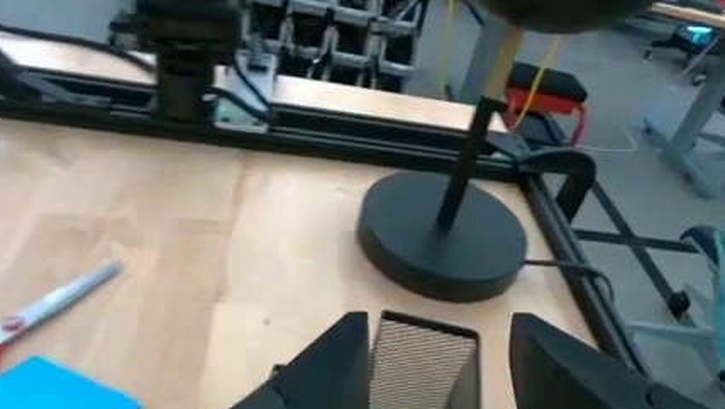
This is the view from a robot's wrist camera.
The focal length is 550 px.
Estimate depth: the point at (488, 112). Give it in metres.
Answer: 0.42m
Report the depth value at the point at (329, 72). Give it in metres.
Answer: 2.16m
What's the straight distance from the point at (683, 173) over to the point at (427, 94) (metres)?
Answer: 1.31m
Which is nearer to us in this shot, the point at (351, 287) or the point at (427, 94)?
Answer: the point at (351, 287)
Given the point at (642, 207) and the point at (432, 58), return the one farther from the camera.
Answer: the point at (432, 58)
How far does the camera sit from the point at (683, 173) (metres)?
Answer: 2.61m
